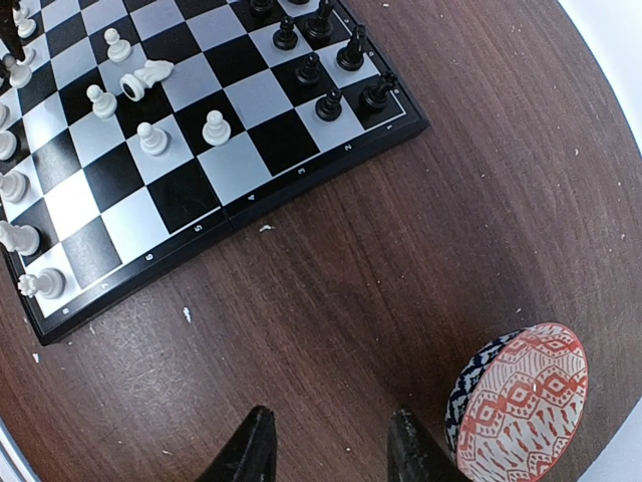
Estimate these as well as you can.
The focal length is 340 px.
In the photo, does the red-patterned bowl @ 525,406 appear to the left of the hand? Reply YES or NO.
NO

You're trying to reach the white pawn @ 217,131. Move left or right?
left

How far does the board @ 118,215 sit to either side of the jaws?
left by 11.6 cm

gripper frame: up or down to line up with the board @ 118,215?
up

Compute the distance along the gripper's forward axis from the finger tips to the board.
9.2 cm

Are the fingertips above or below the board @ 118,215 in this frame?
below

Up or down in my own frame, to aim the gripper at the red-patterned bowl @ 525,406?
down

